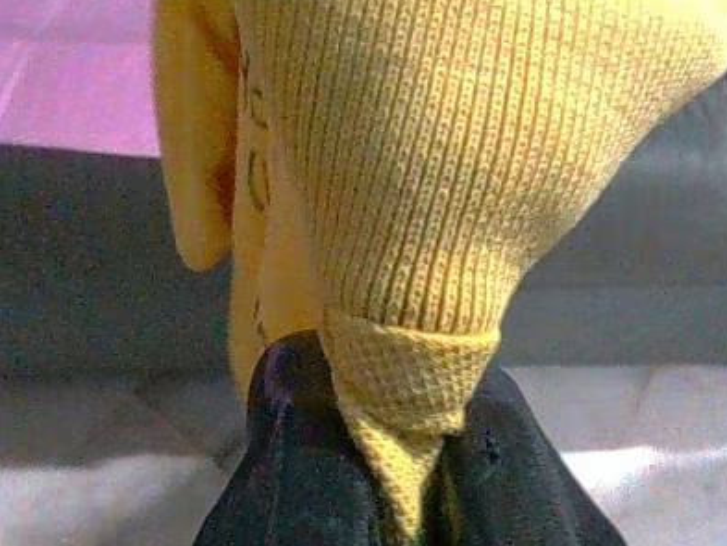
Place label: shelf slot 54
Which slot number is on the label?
54
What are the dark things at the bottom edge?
Gripper fingers
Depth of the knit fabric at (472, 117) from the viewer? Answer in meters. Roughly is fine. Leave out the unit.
0.06
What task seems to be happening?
Handling a garment
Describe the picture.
A dark gripper holds a piece of ribbed yellow knit fabric above a grey and white surface, with a pink area at the upper left.
